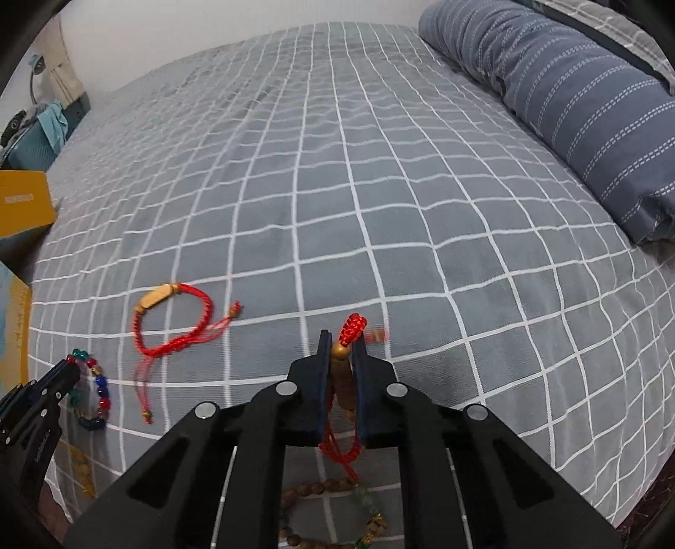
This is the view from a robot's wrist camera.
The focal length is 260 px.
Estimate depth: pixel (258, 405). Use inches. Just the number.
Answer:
3
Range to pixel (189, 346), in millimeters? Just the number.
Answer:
142
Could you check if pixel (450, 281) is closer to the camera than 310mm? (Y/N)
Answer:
Y
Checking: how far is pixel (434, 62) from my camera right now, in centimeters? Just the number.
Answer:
50
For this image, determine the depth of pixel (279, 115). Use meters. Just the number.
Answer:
0.32
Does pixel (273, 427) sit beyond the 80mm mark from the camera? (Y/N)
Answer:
N
